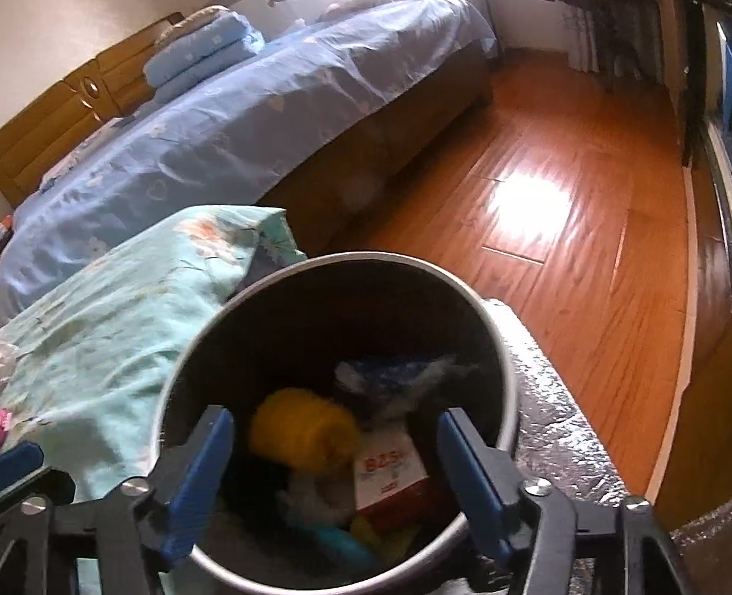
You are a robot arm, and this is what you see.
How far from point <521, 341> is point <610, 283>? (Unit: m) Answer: Around 0.425 m, point to point.
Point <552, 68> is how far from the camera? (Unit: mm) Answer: The depth is 1577 mm.
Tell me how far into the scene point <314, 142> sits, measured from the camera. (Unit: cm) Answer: Depth: 78.2 cm.
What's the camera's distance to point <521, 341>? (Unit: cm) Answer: Approximately 43.9 cm.
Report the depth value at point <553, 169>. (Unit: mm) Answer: The depth is 1001 mm.
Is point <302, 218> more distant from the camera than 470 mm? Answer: yep
